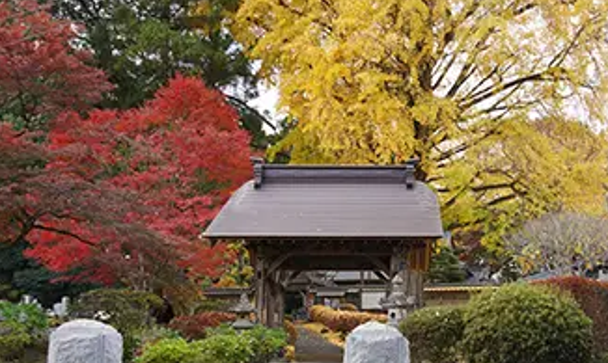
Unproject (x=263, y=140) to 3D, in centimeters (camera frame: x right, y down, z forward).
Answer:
(-138, -144, 2633)

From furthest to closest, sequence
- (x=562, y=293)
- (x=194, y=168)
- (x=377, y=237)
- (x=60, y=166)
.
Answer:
(x=194, y=168) → (x=60, y=166) → (x=377, y=237) → (x=562, y=293)

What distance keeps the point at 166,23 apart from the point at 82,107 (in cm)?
1117

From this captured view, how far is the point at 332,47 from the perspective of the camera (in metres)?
16.5

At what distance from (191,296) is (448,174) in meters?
6.35

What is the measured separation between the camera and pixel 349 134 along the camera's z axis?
1738cm

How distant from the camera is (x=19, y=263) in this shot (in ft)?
90.6

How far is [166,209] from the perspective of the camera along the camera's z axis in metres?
15.7

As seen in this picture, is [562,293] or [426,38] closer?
[562,293]

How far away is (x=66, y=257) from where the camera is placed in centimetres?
1580

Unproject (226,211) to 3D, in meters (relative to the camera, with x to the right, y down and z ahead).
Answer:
(-1.38, 0.55, 13.38)

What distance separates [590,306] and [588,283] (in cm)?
33

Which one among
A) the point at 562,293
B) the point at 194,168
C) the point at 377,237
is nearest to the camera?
the point at 562,293

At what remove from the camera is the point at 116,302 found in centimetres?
1421

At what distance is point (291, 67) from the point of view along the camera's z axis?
1879 centimetres

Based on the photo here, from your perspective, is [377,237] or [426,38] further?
[426,38]

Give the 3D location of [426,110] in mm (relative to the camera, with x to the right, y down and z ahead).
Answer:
(2664, -1540, 15839)

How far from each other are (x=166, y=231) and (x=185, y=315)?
7.20 ft

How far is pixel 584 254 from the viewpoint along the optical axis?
23157 mm

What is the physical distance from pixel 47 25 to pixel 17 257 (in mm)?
15079

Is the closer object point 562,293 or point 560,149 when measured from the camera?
point 562,293

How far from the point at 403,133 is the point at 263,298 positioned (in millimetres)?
5274

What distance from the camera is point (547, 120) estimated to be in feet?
55.8
